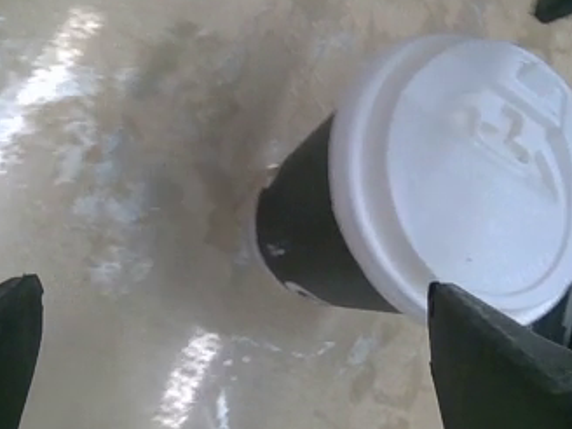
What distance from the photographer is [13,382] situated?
5.10 inches

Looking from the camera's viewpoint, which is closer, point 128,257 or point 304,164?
point 304,164

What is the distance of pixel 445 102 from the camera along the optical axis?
18.8 centimetres

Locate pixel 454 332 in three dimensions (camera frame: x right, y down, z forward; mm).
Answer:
(31, 22, 128)

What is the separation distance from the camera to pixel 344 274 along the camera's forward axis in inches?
8.64

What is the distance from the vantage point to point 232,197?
290mm

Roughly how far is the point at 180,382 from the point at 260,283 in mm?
52

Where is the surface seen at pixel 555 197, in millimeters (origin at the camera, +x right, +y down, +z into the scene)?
(79, -5, 201)

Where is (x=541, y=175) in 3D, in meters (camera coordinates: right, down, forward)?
(0.075, -0.012, 0.200)

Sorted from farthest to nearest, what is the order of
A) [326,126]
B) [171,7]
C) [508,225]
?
[171,7]
[326,126]
[508,225]

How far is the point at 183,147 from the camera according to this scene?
11.21 inches

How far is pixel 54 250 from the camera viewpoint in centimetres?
25.7

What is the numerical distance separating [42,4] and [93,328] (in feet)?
0.433

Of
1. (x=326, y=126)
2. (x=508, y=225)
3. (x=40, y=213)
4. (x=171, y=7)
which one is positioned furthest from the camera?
(x=171, y=7)

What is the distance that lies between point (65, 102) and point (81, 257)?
0.205 ft

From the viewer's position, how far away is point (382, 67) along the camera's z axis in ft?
0.633

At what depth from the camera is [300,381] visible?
0.288 meters

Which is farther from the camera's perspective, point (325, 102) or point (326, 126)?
point (325, 102)

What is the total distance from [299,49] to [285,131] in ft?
0.136

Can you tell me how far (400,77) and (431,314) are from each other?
0.243 ft

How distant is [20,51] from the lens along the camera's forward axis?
264mm

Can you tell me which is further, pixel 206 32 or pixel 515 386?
pixel 206 32

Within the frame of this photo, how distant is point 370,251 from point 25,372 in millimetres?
93
